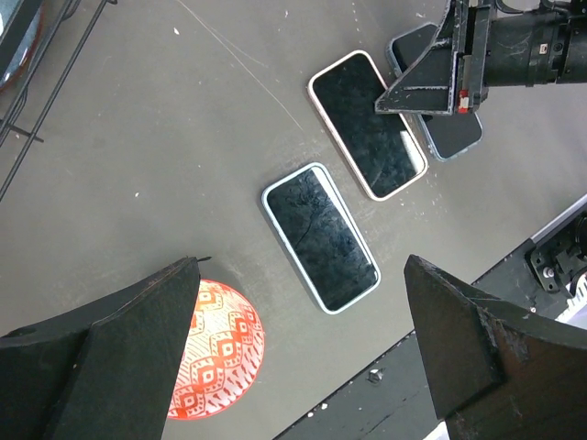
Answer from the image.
**Question:** Is the red patterned bowl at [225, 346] still farther away than 20 mm along the line the tool tip is pointing? Return a boolean.
**Answer:** True

**Question:** Give the horizontal offset in the image from the fingertips to the red patterned bowl. I need it in millimeters. Roughly is fine.
**Answer:** 70 mm left.

